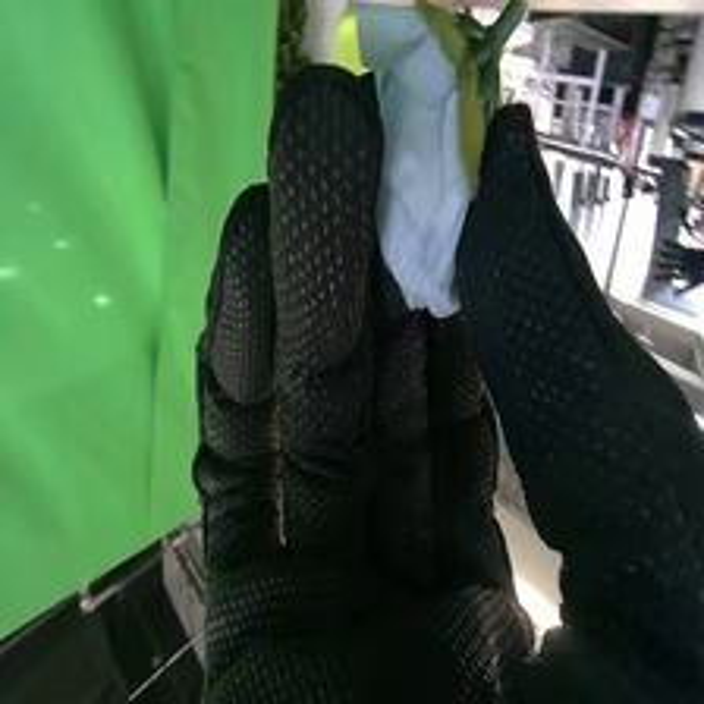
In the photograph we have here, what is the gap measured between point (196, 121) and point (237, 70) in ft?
0.53

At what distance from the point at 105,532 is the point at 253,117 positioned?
82.9cm

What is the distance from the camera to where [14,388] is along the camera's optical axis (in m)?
0.82

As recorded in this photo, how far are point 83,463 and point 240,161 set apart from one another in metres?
0.66

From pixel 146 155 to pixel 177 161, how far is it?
8.1 centimetres

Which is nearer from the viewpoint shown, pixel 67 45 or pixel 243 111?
pixel 67 45

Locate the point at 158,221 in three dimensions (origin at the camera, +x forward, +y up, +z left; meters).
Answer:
(1.002, 0.205, 0.559)

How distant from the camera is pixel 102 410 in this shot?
3.145 feet

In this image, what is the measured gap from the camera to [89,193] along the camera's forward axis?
87.0 centimetres

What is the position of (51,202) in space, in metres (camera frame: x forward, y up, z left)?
(0.820, 0.193, 0.708)

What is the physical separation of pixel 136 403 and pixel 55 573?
0.31m

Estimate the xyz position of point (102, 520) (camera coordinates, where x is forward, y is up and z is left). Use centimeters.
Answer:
(99.4, -27.1, 71.6)

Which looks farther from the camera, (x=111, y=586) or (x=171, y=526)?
(x=111, y=586)

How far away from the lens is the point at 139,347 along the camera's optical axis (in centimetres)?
101.1

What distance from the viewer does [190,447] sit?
1.17 meters

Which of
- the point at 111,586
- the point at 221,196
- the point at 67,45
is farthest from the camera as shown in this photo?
the point at 111,586

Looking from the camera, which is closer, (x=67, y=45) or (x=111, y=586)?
(x=67, y=45)

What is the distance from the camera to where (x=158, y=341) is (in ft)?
3.44

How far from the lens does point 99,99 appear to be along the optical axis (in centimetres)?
85.5

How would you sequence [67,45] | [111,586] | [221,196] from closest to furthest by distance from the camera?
[67,45], [221,196], [111,586]

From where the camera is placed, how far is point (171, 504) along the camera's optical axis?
1144 mm

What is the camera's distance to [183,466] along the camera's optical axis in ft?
3.81

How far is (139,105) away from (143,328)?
34.0 cm
